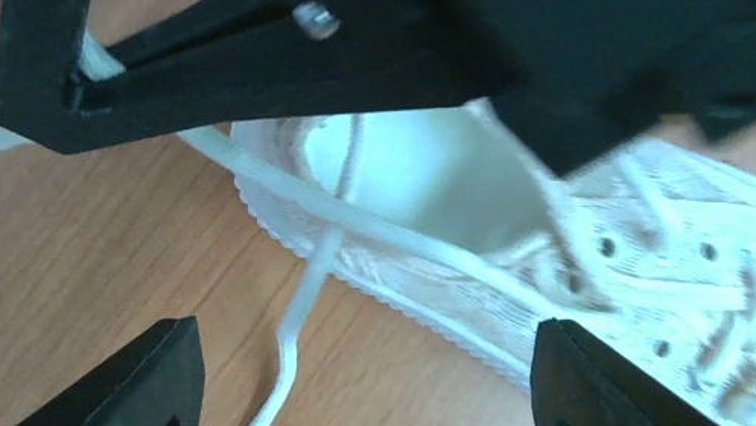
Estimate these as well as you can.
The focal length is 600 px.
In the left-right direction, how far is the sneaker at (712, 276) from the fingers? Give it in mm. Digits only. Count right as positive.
92

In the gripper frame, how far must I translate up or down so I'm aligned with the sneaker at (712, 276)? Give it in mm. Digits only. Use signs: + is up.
-27

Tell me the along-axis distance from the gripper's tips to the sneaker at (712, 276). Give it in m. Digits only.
0.056

